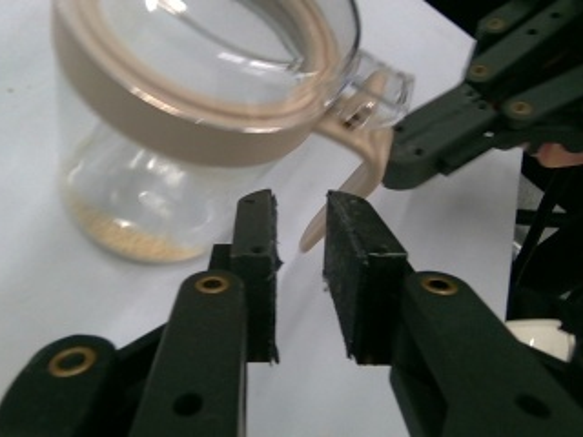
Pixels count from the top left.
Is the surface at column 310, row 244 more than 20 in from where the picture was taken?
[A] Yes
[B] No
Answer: B
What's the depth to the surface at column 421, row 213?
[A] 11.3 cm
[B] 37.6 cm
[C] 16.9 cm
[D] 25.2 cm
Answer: D
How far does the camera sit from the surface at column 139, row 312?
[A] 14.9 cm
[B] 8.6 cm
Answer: A
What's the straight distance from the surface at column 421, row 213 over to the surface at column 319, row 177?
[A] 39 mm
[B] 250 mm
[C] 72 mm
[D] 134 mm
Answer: C
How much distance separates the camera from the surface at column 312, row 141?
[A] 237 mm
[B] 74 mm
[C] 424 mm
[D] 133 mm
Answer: A
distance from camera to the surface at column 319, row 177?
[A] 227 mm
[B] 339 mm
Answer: A
